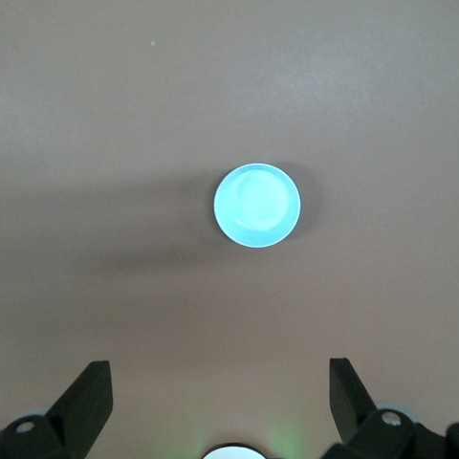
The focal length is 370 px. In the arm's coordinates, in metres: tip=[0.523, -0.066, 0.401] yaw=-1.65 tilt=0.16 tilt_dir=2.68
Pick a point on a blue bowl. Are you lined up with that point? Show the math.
Blue bowl: at (256, 205)
Where the gripper would land: (251, 201)
Offset right in the image ≈ 0.007 m
Offset up in the image ≈ -0.005 m
Image right, in the arm's axes = (cos(yaw), sin(yaw)) = (cos(-1.65), sin(-1.65)) = (-0.079, -0.997)
Image up, in the arm's axes = (-sin(yaw), cos(yaw)) = (0.997, -0.079)
Move = offset right × image right + offset up × image up = 0.007 × (-0.079, -0.997) + (-0.005) × (0.997, -0.079) = (-0.006, -0.007) m
Target = tip + move = (0.523, -0.066) + (-0.006, -0.007) = (0.517, -0.073) m
Length of the move = √((-0.006)² + (-0.007)²) = 0.009 m
Lined up (within 0.02 m)? 0.009 < 0.02, so yes
